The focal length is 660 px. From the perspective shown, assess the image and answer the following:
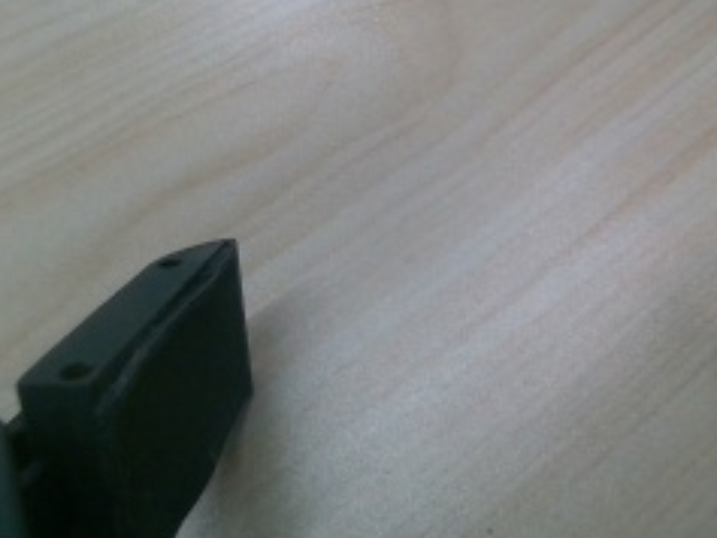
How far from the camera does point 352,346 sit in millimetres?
107

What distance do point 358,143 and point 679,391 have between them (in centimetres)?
7.1

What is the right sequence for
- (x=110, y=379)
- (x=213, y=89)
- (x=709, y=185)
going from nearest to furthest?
(x=110, y=379) < (x=709, y=185) < (x=213, y=89)

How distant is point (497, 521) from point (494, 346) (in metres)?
0.03

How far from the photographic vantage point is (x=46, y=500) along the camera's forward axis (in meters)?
0.06

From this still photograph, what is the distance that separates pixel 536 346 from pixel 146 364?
0.06 m

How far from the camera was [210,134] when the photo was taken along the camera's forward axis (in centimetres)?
12.8

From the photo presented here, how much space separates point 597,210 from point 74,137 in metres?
0.10

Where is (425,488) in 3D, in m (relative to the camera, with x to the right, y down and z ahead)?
(0.010, 0.032, 0.096)

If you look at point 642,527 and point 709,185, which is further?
point 709,185

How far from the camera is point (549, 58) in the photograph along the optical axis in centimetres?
12.9

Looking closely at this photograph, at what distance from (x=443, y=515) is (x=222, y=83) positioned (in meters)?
0.09

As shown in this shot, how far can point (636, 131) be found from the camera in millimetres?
119

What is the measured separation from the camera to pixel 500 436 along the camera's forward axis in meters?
0.10

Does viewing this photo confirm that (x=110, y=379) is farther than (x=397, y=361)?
No

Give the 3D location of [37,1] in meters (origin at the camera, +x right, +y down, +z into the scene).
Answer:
(-0.070, -0.059, 0.148)

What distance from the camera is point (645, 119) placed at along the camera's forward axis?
0.12m

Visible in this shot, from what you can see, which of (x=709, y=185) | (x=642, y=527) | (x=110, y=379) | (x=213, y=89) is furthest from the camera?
(x=213, y=89)

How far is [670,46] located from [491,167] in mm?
50

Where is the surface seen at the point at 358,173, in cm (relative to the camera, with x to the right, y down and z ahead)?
(0.0, -1.8, 12.1)

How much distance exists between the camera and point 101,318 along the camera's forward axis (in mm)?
73

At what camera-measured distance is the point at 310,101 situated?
0.13 meters
